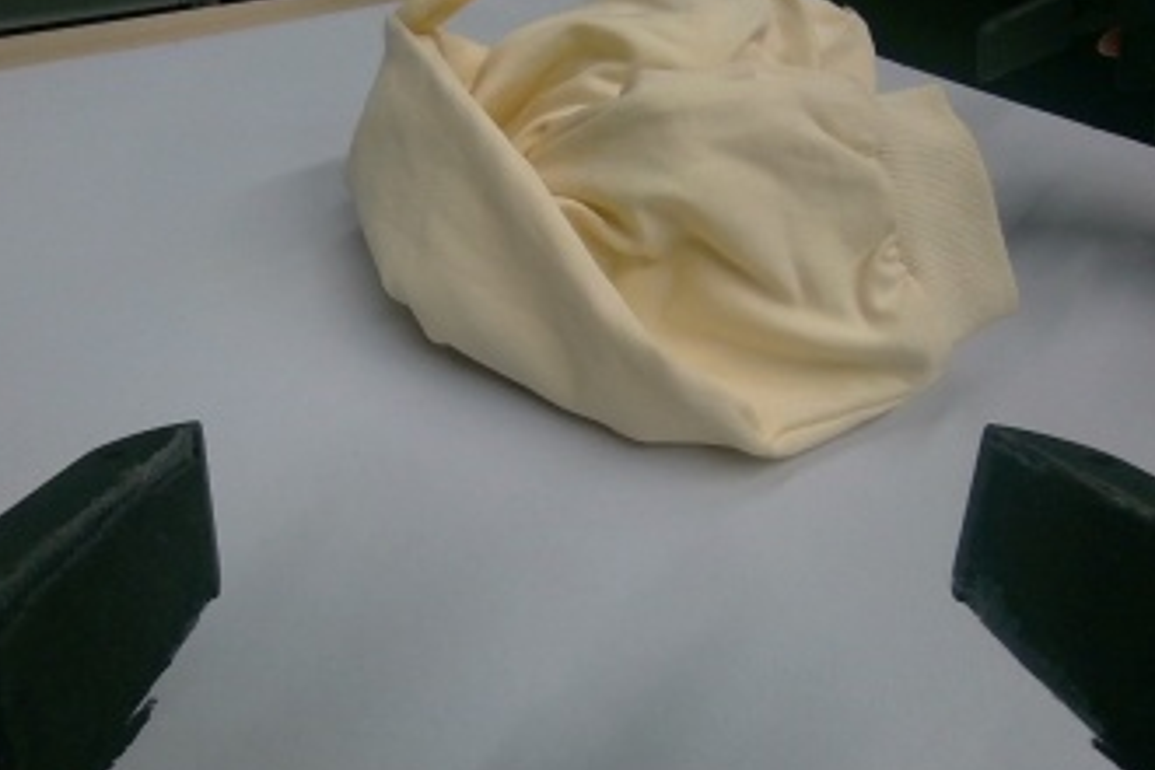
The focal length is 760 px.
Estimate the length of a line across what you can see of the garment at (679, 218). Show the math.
Real size ~ 19.7 cm
Edges: (358, 218), (995, 218)
Size in the image = 995 - 358 = 637 px
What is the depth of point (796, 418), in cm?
21.9
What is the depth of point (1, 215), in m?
0.260
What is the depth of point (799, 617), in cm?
18.5
